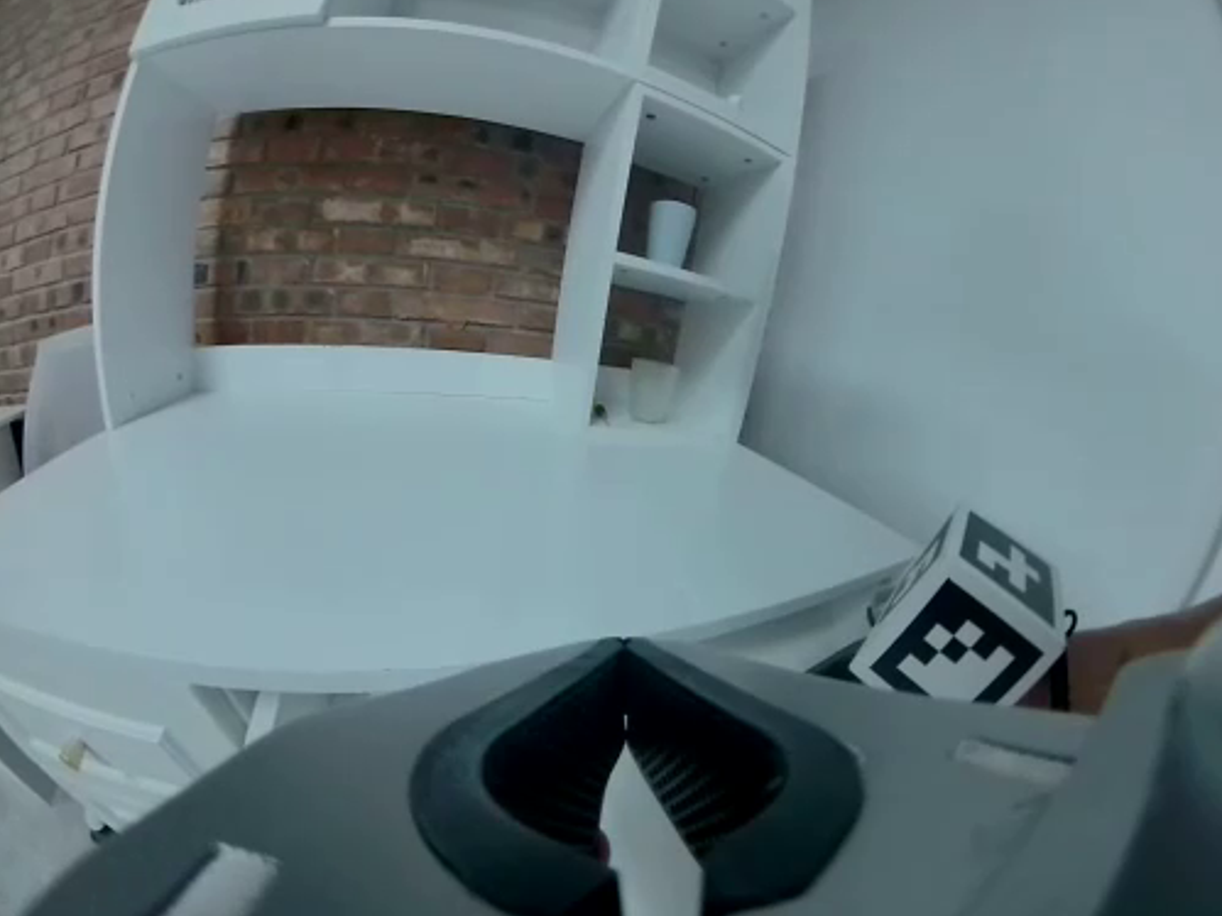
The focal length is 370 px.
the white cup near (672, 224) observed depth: 21 inches.
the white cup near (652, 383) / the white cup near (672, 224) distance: 11 inches.
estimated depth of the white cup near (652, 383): 23 inches.
